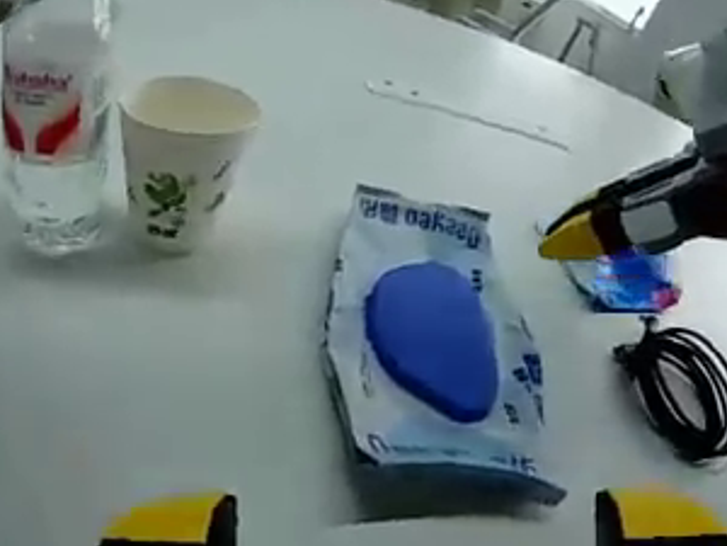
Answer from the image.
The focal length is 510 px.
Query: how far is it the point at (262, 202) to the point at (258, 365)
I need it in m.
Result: ~0.131 m
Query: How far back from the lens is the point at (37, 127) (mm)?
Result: 187 mm.
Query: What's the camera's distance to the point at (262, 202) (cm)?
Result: Close to 33.5 cm.
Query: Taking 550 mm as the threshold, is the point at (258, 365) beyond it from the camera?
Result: Nope.
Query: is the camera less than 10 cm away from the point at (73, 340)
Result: Nope.
